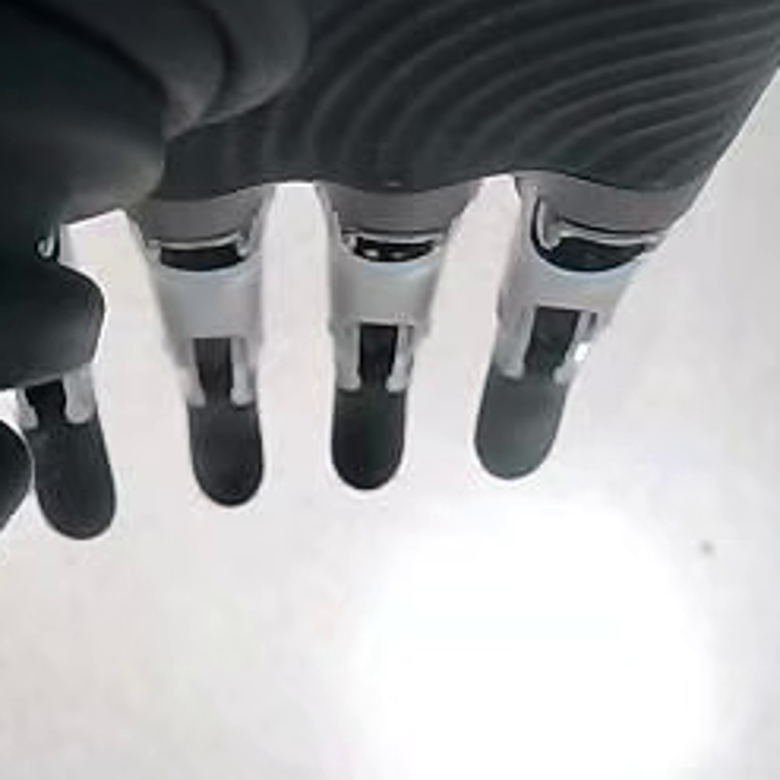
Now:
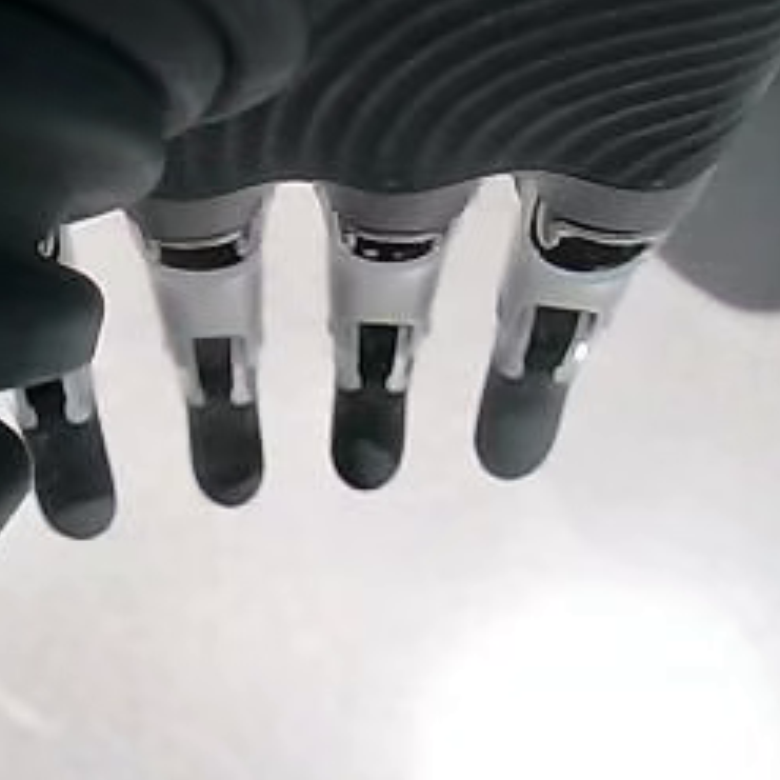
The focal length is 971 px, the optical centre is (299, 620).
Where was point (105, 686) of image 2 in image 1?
out of view
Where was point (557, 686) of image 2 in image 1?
[439, 586]
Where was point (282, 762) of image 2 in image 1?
[183, 725]
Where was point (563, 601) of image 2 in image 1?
[427, 501]
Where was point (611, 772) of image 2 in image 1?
[509, 657]
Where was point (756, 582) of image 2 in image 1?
[608, 441]
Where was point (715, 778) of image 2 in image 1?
[609, 640]
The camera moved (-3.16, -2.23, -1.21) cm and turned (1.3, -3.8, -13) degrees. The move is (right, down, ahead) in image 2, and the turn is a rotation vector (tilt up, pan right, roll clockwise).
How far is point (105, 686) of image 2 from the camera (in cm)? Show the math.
Match in image 1: out of view, so can't triangulate
Depth by eye ≈ 54.5 cm
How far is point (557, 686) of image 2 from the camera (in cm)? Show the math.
Match in image 1: (439, 586)
Lens distortion: small
Corrected for the turn = (439, 586) rotated by (-1.3, 3.8, 13) degrees = (507, 648)
Shift in x = 507 - 557 = -50 px
Pixels from centre = 507 - 299 = 208 px
Depth = (focal length * move right - pixels from centre * move ahead) / shift = (971 * (-3.16) - 208 * (-1.21)) / (-50) = (-3068.36 - (-251.68)) / (-50) = -2816.68 / (-50) = 56.3 cm
